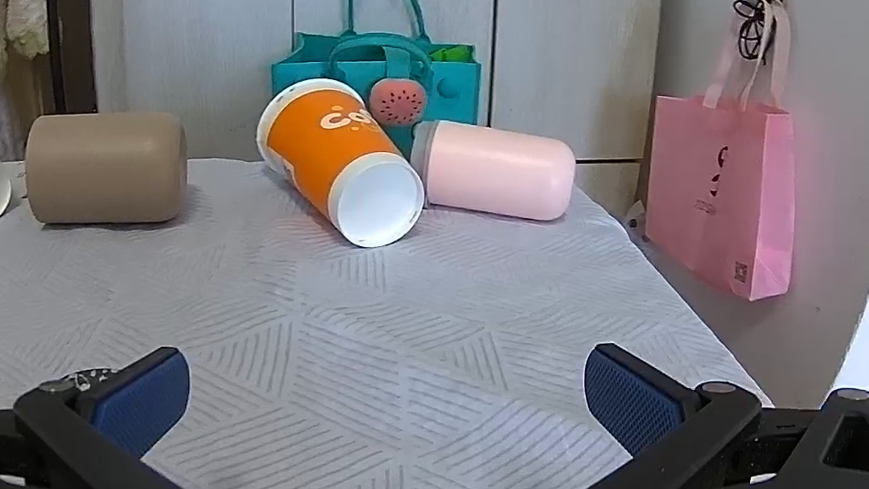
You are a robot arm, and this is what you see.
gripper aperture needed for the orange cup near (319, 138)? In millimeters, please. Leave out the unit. 66
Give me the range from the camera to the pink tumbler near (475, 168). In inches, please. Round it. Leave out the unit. 17
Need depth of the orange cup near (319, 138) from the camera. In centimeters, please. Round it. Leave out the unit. 40
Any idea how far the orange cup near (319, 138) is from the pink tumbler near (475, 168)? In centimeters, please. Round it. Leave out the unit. 11
